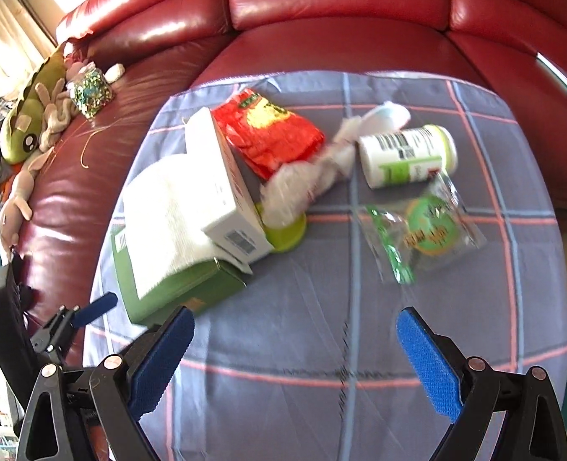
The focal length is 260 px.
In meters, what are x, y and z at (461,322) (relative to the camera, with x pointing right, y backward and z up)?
(0.154, -0.175, -0.079)

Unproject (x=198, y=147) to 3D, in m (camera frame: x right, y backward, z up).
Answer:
(-0.075, -0.211, 0.074)

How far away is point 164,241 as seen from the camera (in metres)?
0.179

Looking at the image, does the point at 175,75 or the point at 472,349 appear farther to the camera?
the point at 175,75

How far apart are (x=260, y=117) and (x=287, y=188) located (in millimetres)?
165

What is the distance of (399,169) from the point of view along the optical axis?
0.206 meters

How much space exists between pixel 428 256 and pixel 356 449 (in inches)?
6.93

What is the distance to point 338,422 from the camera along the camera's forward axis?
6.53 inches

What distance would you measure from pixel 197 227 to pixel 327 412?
0.182 m

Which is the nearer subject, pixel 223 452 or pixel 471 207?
pixel 223 452

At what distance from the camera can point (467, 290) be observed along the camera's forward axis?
0.184 m

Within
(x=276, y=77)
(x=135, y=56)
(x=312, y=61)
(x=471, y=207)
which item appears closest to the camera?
(x=471, y=207)

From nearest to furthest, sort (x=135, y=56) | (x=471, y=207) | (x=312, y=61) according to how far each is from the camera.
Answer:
(x=471, y=207) → (x=312, y=61) → (x=135, y=56)

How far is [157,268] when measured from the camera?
0.169m

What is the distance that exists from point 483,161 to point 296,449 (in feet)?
1.176

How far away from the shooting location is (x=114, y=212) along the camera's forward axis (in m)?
0.311

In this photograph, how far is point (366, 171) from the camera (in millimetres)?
235

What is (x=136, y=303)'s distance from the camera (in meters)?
0.179

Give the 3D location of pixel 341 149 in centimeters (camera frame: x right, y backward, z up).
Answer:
(5.4, -23.1, 7.7)

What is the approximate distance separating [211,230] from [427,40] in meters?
0.725

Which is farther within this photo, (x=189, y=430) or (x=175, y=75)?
(x=175, y=75)

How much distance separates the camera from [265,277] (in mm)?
231

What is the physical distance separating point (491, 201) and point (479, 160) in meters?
0.057
